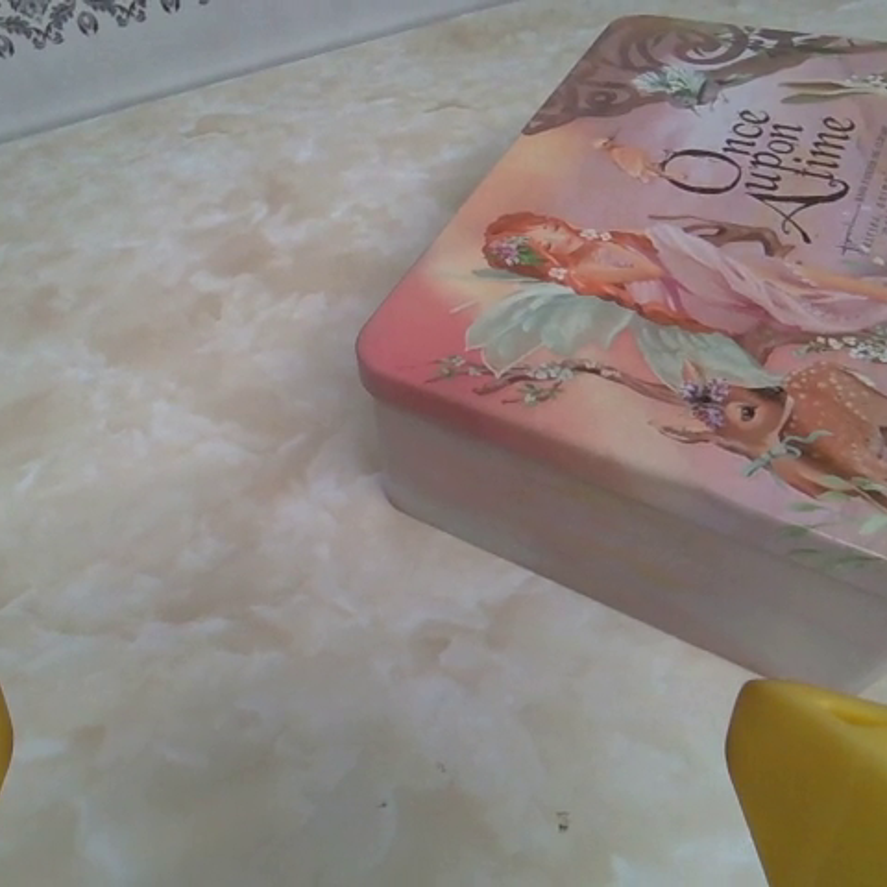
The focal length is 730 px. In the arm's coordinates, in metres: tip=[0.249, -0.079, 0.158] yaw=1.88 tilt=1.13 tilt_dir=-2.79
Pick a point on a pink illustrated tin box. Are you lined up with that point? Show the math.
Pink illustrated tin box: at (662, 374)
Going straight down, the gripper lands at: (414, 884)
Offset right in the image ~ 0.078 m
Offset up in the image ~ 0.112 m
Image right, in the arm's axes = (cos(yaw), sin(yaw)) = (cos(1.88), sin(1.88)) = (-0.304, 0.953)
Image up, in the arm's axes = (-sin(yaw), cos(yaw)) = (-0.953, -0.304)
Move = offset right * image right + offset up * image up = 0.078 * (-0.304, 0.953) + 0.112 * (-0.953, -0.304) = (-0.130, 0.040) m
New position = tip + move = (0.249, -0.079) + (-0.130, 0.040) = (0.119, -0.039) m
Distance to move = sqrt((-0.130)**2 + 0.040**2) = 0.136 m
Lined up (within 0.02 m)? 0.136 >= 0.02, so no
